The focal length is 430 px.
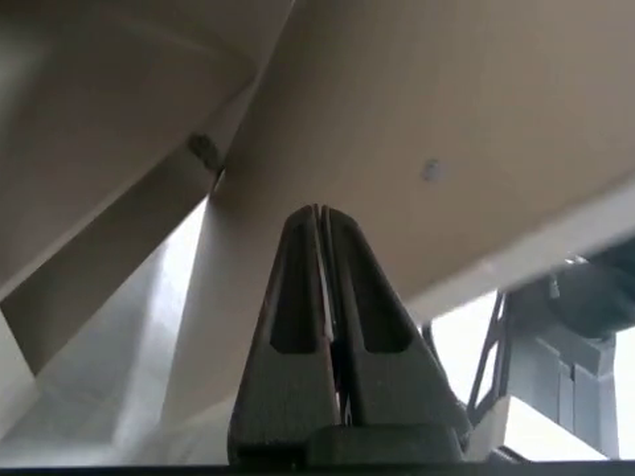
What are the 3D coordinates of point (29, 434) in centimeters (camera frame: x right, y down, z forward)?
(-41.3, 28.3, 58.5)

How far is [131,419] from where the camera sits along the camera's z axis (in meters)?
0.658

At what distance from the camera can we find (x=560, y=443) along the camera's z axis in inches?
16.35

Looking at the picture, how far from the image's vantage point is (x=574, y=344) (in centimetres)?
45.0

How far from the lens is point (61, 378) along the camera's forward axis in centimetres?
63.7

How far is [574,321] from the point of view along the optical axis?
17.48 inches

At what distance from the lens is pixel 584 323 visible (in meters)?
0.439

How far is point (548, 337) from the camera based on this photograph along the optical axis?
18.02 inches

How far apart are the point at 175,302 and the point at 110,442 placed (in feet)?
0.826

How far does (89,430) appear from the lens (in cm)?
62.3

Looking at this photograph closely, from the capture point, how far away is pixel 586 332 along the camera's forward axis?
44.2 centimetres

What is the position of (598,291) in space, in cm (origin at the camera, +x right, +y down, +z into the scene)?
(26.7, 5.1, 42.6)

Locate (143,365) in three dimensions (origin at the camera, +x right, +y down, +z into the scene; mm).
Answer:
(-293, 215, 705)
